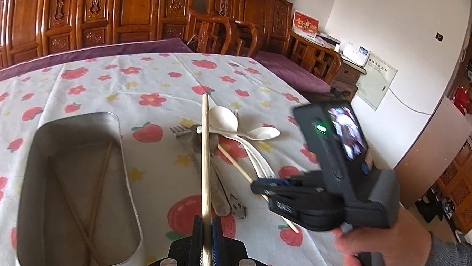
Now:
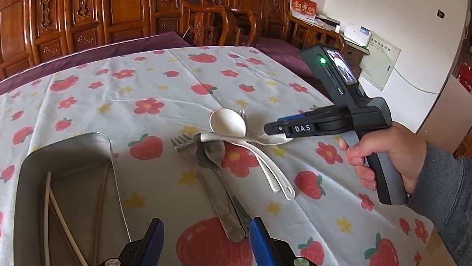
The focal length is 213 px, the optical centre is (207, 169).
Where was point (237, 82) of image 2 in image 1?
[234, 87]
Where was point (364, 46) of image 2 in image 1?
[361, 65]
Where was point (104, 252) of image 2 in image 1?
[102, 215]
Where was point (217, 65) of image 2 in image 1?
[217, 71]
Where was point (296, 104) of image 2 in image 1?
[286, 110]
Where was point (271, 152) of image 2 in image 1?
[258, 147]
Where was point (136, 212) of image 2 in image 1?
[134, 184]
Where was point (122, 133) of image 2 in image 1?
[126, 120]
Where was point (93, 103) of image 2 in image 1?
[101, 92]
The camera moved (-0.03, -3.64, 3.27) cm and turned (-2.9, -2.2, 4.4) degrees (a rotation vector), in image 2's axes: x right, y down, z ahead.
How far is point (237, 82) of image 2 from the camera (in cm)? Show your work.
Match in image 1: (234, 87)
Lens distortion: too large to triangulate
Estimated depth ≈ 45.9 cm
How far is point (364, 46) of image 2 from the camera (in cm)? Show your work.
Match in image 1: (361, 65)
Lens distortion: too large to triangulate
Estimated depth ≈ 113.9 cm
